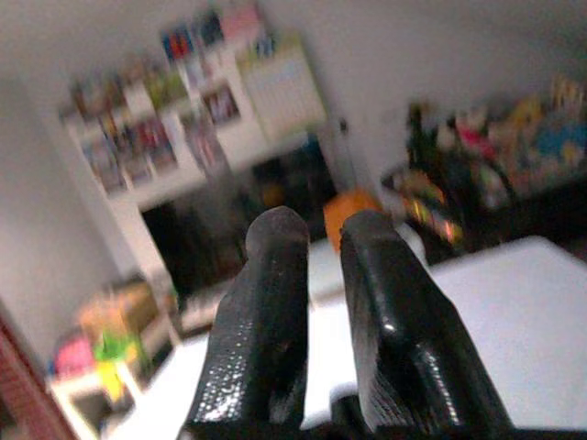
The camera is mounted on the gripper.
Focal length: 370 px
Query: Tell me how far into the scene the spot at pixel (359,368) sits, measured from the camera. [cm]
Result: around 7.4 cm
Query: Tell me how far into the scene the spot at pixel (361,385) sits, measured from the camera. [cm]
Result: around 7.4 cm
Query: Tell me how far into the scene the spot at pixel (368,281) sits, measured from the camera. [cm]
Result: around 6.9 cm
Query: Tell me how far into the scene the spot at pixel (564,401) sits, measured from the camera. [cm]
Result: around 36.1 cm
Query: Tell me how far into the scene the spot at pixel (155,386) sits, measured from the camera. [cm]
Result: around 71.1 cm
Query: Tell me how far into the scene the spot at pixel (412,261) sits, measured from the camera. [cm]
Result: around 7.2 cm
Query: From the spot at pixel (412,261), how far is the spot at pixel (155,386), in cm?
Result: around 77.6 cm
